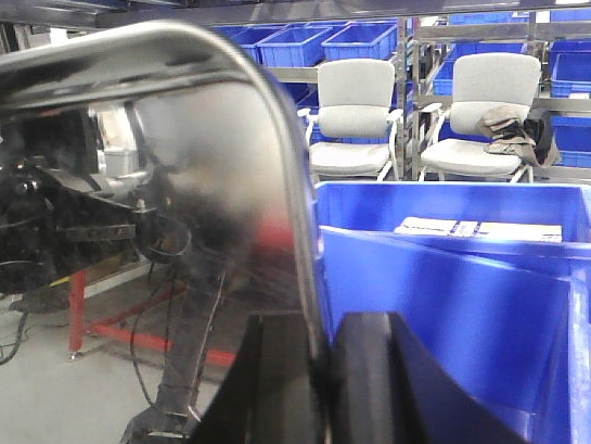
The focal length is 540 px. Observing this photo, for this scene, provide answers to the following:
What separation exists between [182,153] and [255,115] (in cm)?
4.3

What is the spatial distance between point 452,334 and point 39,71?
0.573 m

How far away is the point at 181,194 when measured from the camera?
168 millimetres

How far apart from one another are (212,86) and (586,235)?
66.8 centimetres

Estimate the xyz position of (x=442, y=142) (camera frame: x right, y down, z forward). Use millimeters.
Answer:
(810, -436, 2908)

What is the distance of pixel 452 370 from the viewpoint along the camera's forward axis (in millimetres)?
641

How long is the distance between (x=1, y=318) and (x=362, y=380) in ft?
0.548

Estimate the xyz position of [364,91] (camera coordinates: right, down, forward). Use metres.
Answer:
(0.362, -0.681, 2.768)

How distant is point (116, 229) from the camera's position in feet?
0.609

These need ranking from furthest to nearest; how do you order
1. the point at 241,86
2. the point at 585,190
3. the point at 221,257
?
1. the point at 585,190
2. the point at 221,257
3. the point at 241,86

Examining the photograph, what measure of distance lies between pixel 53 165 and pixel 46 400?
0.315 ft

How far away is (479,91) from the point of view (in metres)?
2.804

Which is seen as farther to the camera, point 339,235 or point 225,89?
point 339,235

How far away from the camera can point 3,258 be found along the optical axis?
211 millimetres

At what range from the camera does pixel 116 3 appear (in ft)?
3.061

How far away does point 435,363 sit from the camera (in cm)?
10.0

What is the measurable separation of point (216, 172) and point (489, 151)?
107.41 inches

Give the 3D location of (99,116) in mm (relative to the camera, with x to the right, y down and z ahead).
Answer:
(-61, -33, 168)

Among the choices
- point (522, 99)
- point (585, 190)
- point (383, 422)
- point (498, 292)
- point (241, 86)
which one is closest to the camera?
point (383, 422)

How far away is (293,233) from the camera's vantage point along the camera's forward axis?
12.2 cm

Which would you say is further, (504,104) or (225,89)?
(504,104)

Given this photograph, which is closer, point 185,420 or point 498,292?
point 185,420

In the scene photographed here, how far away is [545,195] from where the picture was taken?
0.905m
